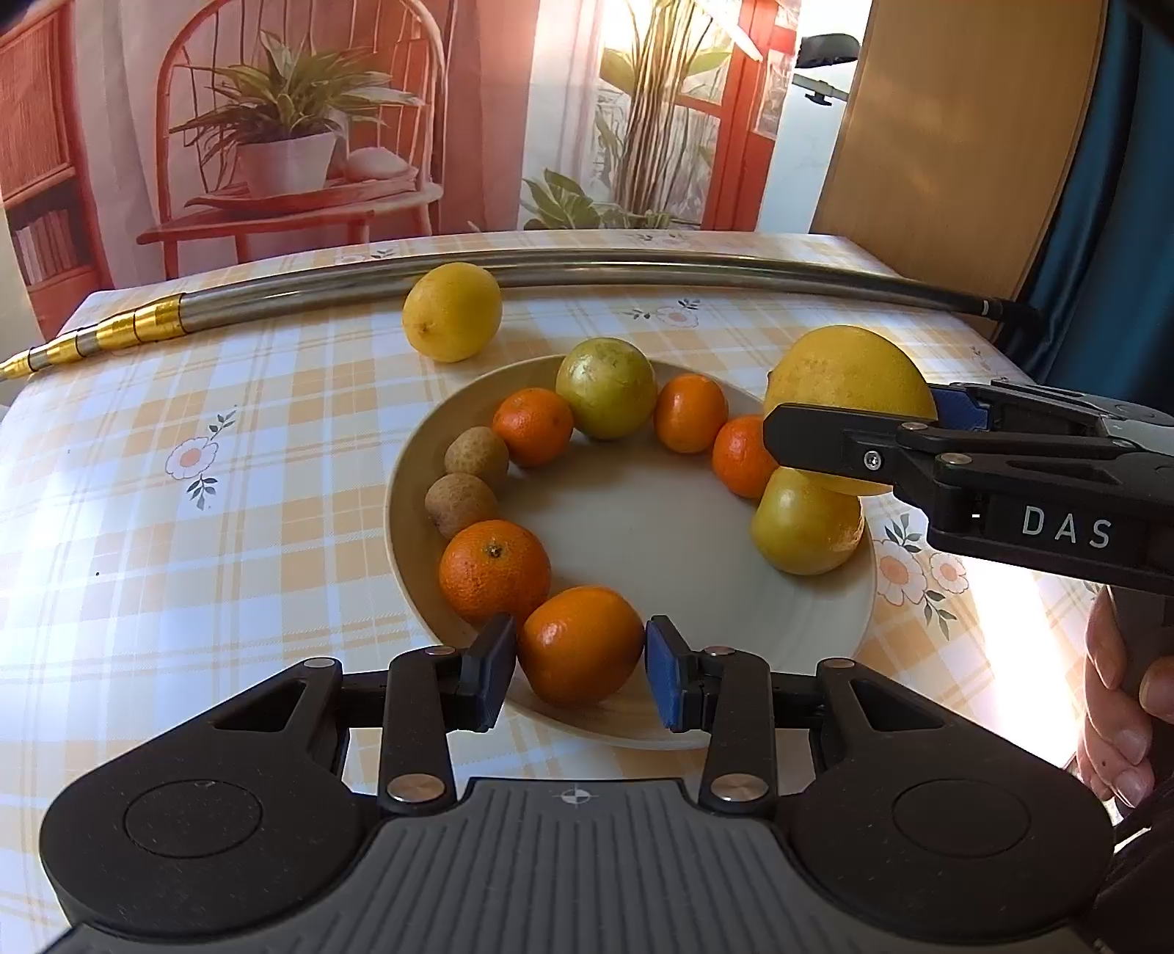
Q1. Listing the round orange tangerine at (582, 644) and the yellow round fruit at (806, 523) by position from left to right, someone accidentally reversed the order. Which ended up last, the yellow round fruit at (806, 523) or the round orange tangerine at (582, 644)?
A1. the round orange tangerine

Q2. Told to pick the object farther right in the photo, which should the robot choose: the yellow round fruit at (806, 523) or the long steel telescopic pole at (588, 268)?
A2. the yellow round fruit

